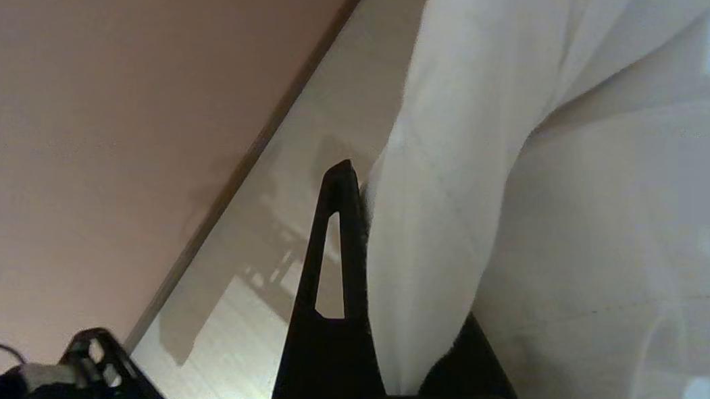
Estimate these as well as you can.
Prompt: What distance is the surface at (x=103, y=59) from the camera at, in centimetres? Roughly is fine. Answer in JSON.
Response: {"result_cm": 82}

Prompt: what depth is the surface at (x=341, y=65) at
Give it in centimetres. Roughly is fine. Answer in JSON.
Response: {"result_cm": 121}

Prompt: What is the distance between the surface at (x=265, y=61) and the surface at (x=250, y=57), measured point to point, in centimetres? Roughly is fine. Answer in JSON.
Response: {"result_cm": 4}

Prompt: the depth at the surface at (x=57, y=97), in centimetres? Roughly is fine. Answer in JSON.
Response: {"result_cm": 82}

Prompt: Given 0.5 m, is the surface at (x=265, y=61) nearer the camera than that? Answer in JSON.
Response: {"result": false}

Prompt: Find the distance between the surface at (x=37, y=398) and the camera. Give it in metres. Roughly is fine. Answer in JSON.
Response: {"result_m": 0.50}

